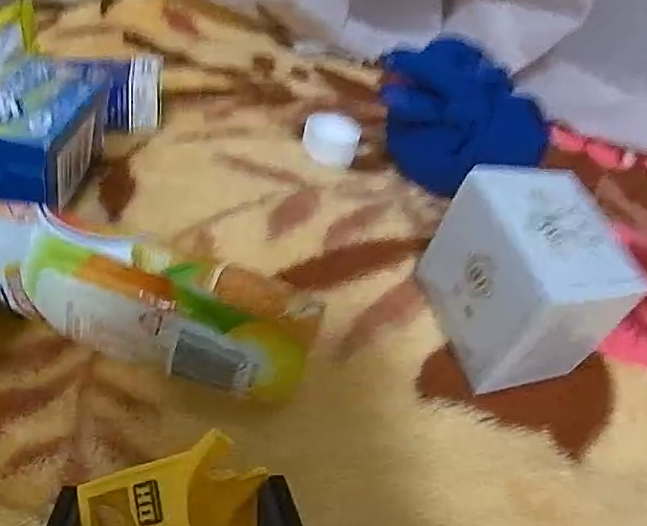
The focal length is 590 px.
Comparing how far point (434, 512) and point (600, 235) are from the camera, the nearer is point (434, 512).
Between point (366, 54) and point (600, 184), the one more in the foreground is point (600, 184).
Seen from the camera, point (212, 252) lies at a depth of 24.1 cm.
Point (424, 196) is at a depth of 31.7 cm.
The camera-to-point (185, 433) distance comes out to 17.5 cm.
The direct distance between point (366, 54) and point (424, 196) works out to 21.4 cm.
